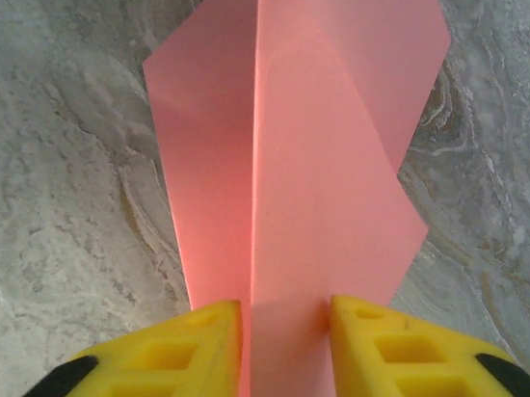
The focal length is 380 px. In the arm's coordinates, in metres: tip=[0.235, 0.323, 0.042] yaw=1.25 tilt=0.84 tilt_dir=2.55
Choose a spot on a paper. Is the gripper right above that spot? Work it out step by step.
Paper: at (284, 139)
Where the gripper would land: (286, 316)
Error right in the image ~ -0.004 m
Error up in the image ~ 0.042 m
Image right, in the arm's axes = (cos(yaw), sin(yaw)) = (cos(1.25), sin(1.25)) = (0.315, 0.949)
Image up, in the arm's axes = (-sin(yaw), cos(yaw)) = (-0.949, 0.315)
Move = error right * image right + error up * image up = -0.004 * (0.315, 0.949) + 0.042 * (-0.949, 0.315) = (-0.041, 0.009) m
New position = tip + move = (0.235, 0.323) + (-0.041, 0.009) = (0.194, 0.332) m
Distance to move = sqrt((-0.041)**2 + 0.009**2) = 0.042 m
Lined up (within 0.02 m)? 0.042 >= 0.02, so no
